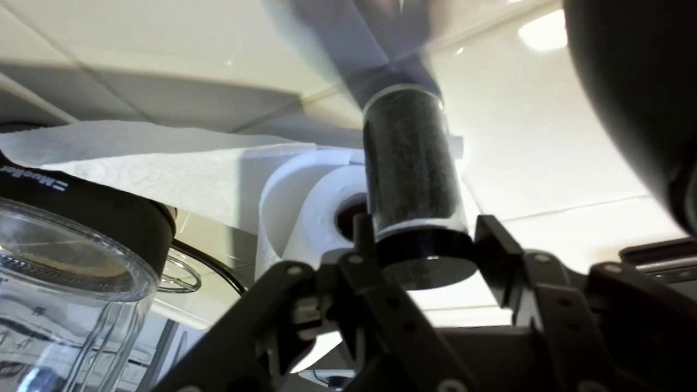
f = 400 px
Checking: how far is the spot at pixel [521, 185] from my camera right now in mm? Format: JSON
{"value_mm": 256}
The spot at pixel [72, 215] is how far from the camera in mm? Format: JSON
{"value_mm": 236}
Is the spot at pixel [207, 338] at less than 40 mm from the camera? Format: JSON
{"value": false}
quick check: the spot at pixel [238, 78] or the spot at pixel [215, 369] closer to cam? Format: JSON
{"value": "spot at pixel [215, 369]"}
